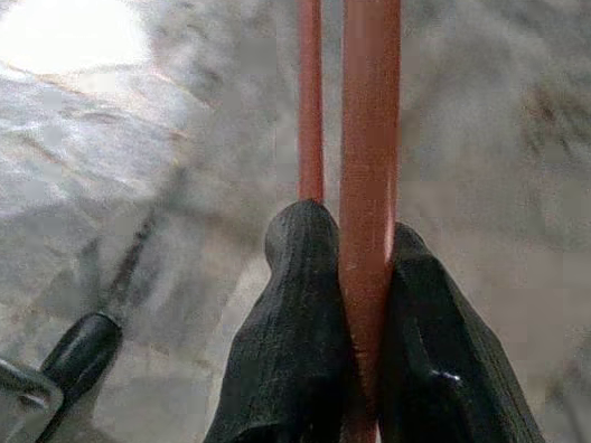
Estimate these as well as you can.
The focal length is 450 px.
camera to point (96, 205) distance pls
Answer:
622mm.
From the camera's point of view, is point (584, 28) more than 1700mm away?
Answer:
Nope.
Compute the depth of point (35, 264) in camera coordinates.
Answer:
601mm.
